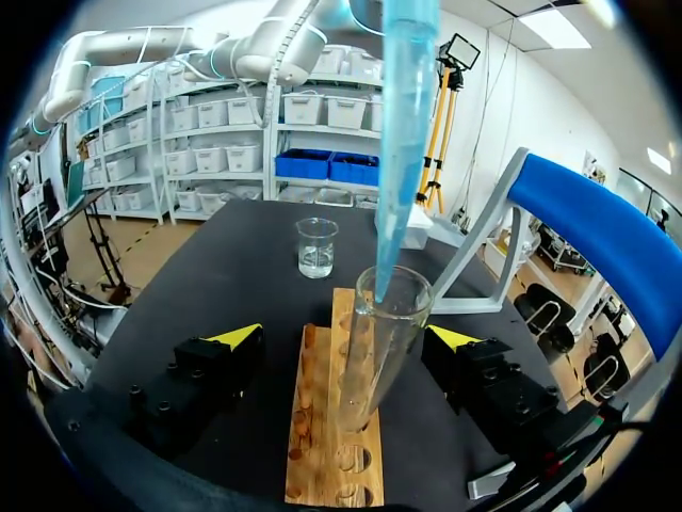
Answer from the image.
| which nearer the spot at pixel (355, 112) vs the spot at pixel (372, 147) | The spot at pixel (355, 112). |
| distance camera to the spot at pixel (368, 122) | 1.5 metres. |
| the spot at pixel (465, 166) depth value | 2.1 metres. |
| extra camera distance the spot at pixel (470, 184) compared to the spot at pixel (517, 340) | 2.0 metres. |
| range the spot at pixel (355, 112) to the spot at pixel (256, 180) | 1.1 metres. |
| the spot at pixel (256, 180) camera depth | 2.0 metres. |
